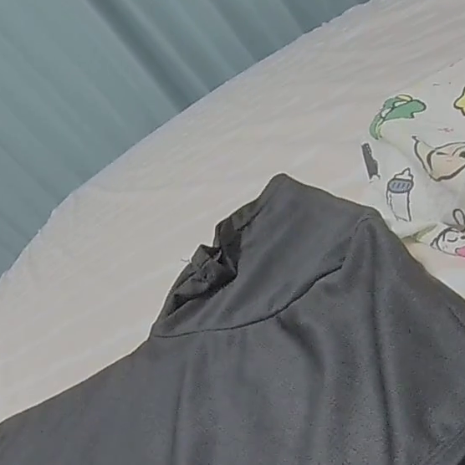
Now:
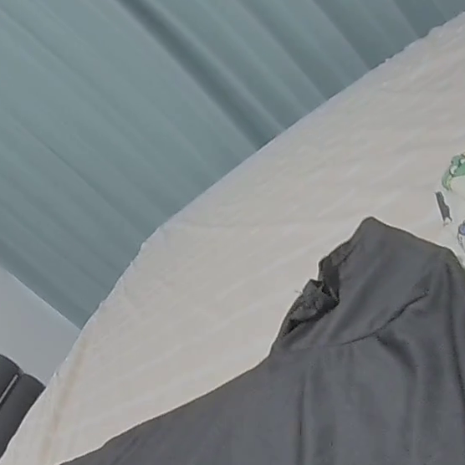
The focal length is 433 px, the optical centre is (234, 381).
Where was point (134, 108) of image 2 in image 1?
[53, 65]
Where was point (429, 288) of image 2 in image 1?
[346, 257]
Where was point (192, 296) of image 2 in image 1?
[87, 267]
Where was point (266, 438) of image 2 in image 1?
[135, 447]
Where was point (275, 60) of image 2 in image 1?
[207, 21]
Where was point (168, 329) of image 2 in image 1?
[58, 304]
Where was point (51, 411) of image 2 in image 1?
out of view
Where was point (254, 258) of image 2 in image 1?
[154, 224]
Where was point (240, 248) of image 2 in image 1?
[142, 214]
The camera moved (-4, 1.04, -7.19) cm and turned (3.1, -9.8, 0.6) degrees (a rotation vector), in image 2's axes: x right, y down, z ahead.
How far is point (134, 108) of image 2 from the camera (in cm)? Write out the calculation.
Match in image 1: (53, 65)
Lens distortion: too large to triangulate
Depth ≈ 151.2 cm
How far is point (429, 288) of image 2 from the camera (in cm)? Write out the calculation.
Match in image 1: (346, 257)
Lens distortion: too large to triangulate
Depth ≈ 27.9 cm
